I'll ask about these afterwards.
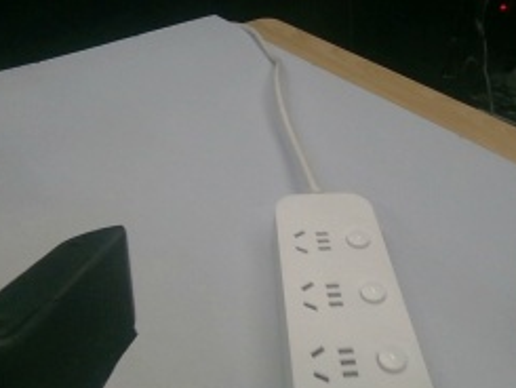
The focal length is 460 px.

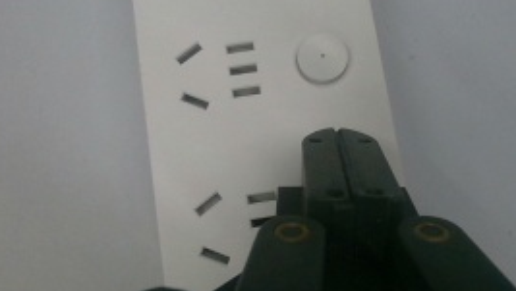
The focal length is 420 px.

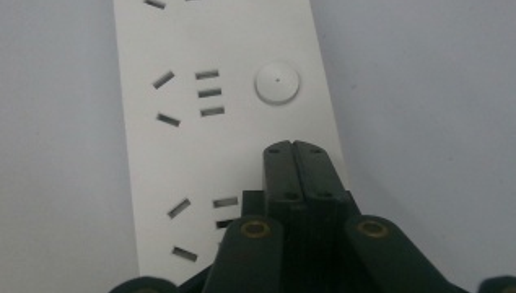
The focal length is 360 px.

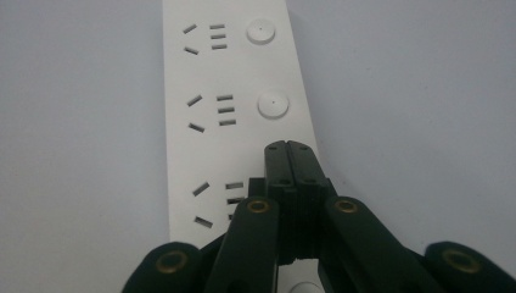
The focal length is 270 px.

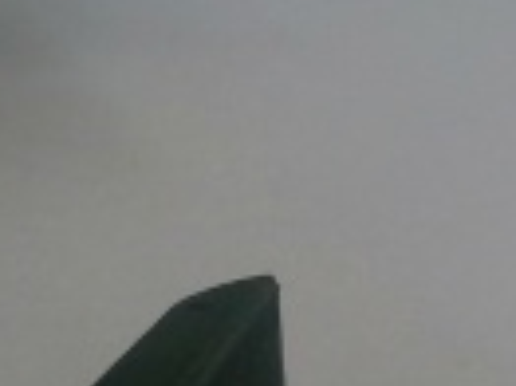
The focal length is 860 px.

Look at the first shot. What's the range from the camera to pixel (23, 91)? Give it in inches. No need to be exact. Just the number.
19
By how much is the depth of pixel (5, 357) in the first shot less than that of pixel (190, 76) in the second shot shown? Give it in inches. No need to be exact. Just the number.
2
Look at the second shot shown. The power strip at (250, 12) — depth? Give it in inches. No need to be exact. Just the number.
5
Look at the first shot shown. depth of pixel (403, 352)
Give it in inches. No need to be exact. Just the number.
9
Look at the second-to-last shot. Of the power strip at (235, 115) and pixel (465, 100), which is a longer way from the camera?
pixel (465, 100)
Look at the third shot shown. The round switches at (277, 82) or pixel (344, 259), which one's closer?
pixel (344, 259)
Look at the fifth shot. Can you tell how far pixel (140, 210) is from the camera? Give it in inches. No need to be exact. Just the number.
12
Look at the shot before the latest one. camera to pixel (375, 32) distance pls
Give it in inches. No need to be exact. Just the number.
7
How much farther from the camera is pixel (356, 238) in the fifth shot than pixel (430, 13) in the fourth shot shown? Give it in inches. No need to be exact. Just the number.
4
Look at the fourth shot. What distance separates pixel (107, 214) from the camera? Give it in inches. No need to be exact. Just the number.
5
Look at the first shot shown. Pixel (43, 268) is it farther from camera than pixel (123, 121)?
no
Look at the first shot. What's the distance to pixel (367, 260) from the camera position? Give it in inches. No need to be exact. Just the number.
11
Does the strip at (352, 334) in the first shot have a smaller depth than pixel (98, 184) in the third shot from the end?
no
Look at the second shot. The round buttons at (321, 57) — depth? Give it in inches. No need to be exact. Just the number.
4
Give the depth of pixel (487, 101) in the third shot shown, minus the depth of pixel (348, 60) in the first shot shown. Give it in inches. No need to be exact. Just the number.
-16
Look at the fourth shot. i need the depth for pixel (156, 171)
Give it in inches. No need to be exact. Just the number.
6
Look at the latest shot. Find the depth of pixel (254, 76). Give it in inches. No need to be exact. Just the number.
14
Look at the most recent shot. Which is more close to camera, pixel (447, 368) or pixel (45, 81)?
pixel (447, 368)
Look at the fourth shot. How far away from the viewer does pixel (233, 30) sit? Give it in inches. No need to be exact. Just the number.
5
